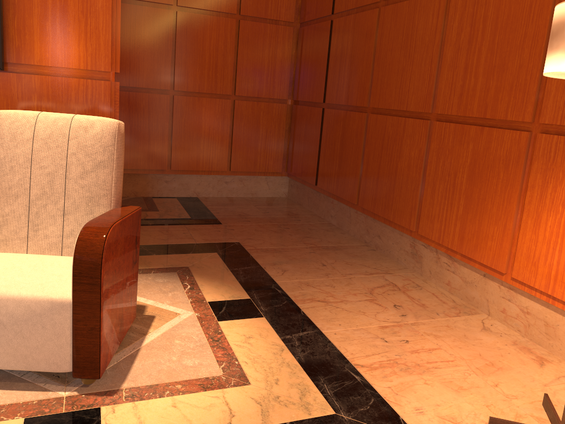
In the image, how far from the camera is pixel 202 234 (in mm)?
3856

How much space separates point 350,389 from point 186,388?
64 cm

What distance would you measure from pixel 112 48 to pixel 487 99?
6.76ft

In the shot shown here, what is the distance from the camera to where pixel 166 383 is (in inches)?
74.0

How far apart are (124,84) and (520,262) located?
3.75 meters

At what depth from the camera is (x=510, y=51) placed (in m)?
2.57

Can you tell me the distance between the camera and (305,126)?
5.01 metres

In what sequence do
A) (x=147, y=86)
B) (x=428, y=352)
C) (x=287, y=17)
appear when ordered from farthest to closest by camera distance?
1. (x=287, y=17)
2. (x=147, y=86)
3. (x=428, y=352)

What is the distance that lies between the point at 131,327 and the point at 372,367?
112cm

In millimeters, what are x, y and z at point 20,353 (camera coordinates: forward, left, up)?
(1761, 943, -578)

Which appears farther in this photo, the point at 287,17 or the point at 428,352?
the point at 287,17

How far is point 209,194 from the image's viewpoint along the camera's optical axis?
17.2 feet

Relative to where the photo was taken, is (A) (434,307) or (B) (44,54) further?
(A) (434,307)

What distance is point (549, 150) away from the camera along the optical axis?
2351mm

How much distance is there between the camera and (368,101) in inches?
154

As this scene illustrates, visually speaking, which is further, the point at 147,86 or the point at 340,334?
the point at 147,86

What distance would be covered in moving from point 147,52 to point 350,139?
2.14m

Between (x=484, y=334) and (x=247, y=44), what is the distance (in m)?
3.64

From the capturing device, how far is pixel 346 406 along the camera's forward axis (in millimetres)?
1836

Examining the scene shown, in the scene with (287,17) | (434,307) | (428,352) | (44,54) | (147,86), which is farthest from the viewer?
(287,17)

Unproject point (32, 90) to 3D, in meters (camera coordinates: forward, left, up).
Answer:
(2.48, 1.27, 0.52)

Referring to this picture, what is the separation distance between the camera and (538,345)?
2.46 meters

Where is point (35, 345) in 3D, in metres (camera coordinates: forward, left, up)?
(1.76, 0.89, -0.55)
